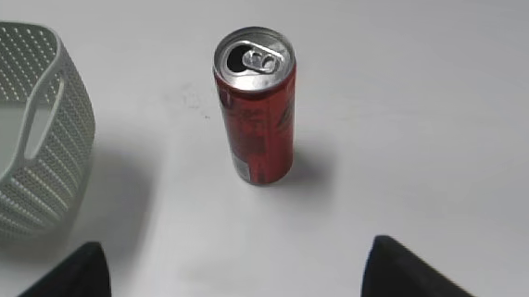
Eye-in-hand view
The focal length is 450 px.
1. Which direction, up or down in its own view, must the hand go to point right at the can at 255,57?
up
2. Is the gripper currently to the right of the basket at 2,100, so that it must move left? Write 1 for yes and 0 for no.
1
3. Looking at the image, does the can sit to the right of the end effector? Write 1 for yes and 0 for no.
1
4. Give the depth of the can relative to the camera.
~286 mm
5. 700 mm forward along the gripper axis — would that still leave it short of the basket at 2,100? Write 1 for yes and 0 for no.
0
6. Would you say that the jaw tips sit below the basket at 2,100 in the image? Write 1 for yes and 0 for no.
1
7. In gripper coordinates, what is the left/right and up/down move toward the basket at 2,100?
199 mm to the left and 28 mm down
